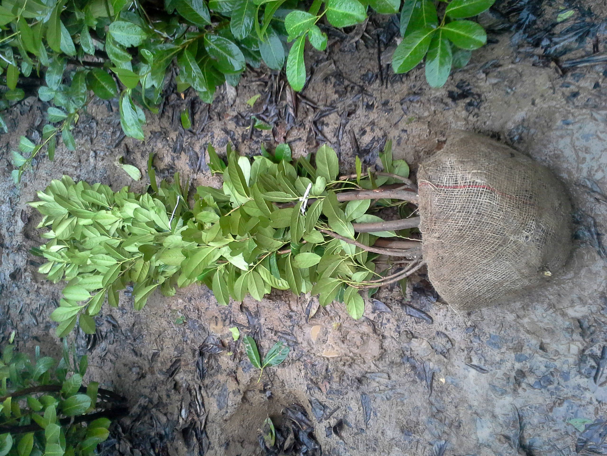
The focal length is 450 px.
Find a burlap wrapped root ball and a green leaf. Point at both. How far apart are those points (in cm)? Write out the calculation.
Burlap wrapped root ball: at (489, 221), depth ≈ 103.9 cm
Green leaf: at (438, 60), depth ≈ 109.3 cm
Gap in the image plane ≈ 40.3 cm
Depth gap = 109.3 − 103.9 = 5.4 cm
Total distance = √(gap in the image plane² + depth gap²) = √(40.3² + 5.4²) = 40.7 cm
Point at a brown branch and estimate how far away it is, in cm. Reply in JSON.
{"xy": [371, 248], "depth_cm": 124.5}
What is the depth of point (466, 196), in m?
1.04
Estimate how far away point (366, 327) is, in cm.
153.1
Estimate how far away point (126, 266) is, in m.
1.64
